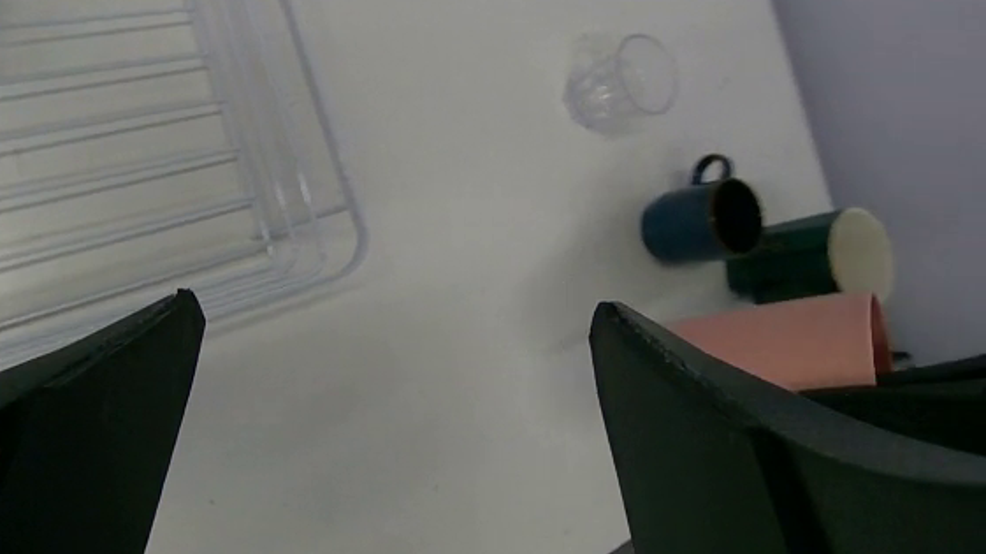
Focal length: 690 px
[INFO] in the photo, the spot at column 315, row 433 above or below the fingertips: below
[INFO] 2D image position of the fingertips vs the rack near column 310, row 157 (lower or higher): lower
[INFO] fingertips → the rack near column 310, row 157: 13 inches
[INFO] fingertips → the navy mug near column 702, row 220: 17 inches
